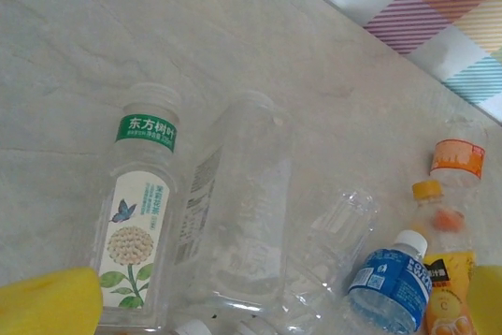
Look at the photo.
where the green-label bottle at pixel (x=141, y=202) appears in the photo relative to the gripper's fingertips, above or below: Above
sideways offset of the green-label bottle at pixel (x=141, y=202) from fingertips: Left: 3.2in
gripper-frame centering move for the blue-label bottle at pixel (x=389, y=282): Right: 3.5in, then down: 6.4in
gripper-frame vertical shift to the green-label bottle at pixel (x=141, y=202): Down: 2.0in
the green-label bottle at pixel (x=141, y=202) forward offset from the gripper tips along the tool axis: 4.4in
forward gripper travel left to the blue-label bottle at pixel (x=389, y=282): 6.1in
